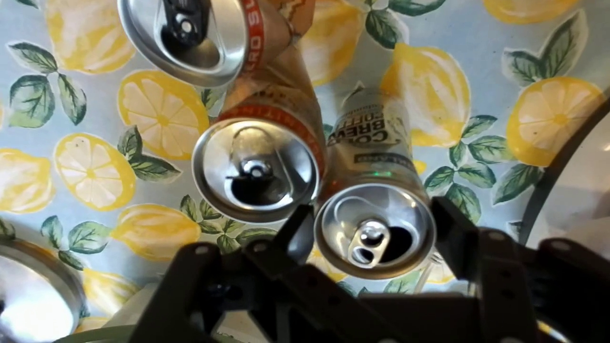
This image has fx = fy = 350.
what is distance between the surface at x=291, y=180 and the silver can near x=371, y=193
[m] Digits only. 0.034
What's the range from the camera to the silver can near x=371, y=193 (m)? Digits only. 0.145
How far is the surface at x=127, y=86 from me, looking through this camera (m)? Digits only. 0.291
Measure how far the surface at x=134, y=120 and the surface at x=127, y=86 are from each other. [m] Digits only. 0.029
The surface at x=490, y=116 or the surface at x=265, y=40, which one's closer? surface at x=265, y=40
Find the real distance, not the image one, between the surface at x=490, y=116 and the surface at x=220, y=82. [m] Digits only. 0.229
